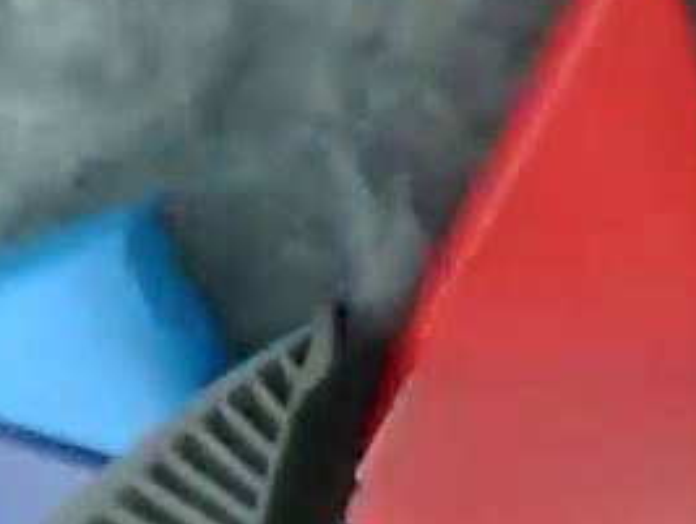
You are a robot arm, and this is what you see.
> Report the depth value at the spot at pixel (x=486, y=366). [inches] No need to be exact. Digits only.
4
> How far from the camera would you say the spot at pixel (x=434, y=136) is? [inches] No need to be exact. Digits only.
4
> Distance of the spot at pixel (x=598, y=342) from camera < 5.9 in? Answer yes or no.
Yes
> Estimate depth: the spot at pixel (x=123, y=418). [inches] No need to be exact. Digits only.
4
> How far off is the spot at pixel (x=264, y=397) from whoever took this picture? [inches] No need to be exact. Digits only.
4
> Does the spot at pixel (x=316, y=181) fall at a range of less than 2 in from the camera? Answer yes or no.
No
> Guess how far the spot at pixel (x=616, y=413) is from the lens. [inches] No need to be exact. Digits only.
4
